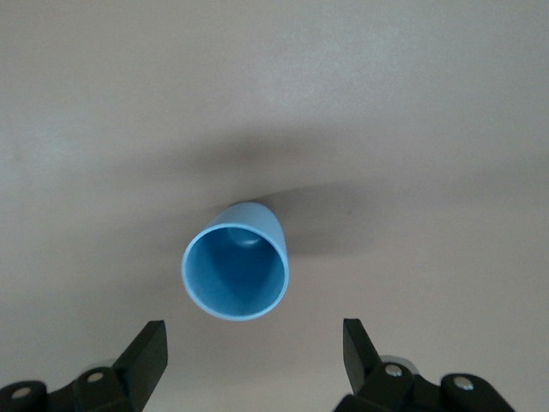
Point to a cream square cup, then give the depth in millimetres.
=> The camera can't see the cream square cup from here.
How far off is the cup from whoever took this picture? Reply in plain English.
=> 314 mm from the camera.
How far away does the spot at (x=80, y=303) sit from the point where this was shot? Reply in plain English.
=> Its depth is about 378 mm.
Compare the spot at (x=40, y=339) with the spot at (x=220, y=140): which one is closer to the camera? Reply in plain English.
=> The spot at (x=220, y=140) is closer.
